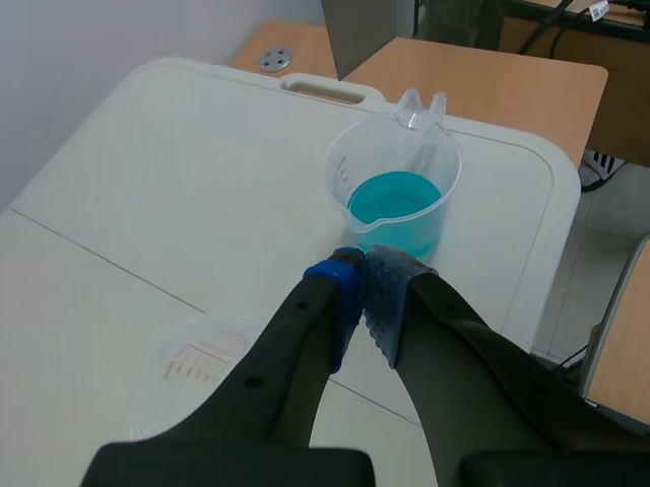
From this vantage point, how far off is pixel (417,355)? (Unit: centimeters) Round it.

10 centimetres

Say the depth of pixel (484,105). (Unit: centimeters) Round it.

68 centimetres

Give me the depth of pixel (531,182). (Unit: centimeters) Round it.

33 centimetres

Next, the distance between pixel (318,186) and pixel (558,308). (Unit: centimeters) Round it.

105 centimetres

